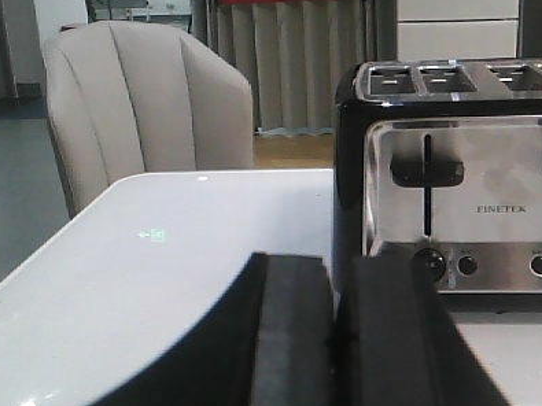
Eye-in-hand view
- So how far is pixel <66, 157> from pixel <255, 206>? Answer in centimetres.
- 76.9 cm.
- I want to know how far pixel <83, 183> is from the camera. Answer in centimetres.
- 149.0 cm.
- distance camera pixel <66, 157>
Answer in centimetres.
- 146.0 cm.
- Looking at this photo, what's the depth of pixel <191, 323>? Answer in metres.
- 0.564 m.
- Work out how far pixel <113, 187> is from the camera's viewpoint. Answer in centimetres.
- 93.0 cm.
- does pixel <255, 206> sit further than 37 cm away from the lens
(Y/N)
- Y.
